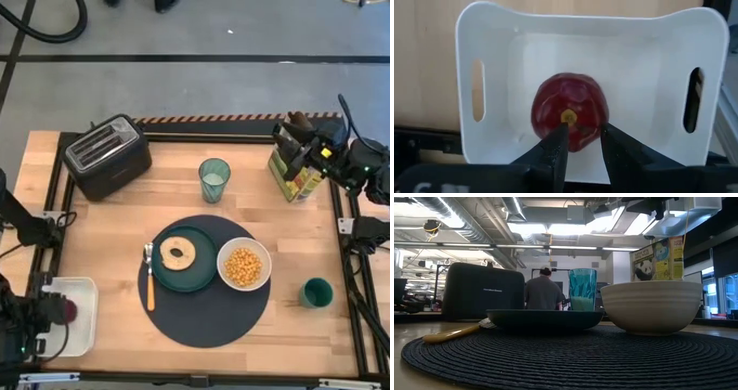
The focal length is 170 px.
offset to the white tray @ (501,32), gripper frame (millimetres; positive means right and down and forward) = -82, -59, 106
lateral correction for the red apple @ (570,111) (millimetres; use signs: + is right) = -8
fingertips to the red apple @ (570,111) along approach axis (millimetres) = 26
